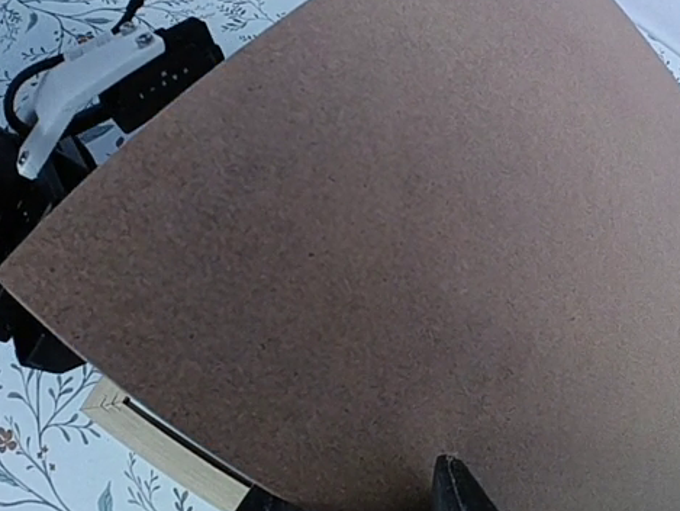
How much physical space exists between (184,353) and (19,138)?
146mm

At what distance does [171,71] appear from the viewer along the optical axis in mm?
177

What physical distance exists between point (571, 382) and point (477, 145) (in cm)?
7.4

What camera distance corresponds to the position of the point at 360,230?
105 millimetres

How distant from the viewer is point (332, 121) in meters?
0.108

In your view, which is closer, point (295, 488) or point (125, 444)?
point (295, 488)

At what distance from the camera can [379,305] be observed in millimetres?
103

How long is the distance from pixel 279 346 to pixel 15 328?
5.01 inches

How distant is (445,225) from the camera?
119 millimetres

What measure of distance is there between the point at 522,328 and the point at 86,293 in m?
0.104

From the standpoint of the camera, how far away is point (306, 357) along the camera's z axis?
0.091 m

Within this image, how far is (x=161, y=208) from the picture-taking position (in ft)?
0.269

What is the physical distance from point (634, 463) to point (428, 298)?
0.361 ft

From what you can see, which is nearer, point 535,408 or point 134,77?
point 535,408

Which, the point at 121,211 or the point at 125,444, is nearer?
the point at 121,211

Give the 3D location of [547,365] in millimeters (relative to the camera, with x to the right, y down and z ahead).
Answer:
(56, 30, 125)

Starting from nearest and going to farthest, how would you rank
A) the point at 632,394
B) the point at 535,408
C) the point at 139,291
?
the point at 139,291 → the point at 535,408 → the point at 632,394

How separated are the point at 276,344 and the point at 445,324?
42 mm

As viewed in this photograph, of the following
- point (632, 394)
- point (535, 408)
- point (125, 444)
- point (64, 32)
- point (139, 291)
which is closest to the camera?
point (139, 291)

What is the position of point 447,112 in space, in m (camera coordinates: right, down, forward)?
(0.030, -0.039, 0.130)

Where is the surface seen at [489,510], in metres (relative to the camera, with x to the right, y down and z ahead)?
(0.024, 0.042, 0.072)

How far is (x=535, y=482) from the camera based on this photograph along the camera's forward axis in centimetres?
11.3

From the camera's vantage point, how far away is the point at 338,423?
0.090 m
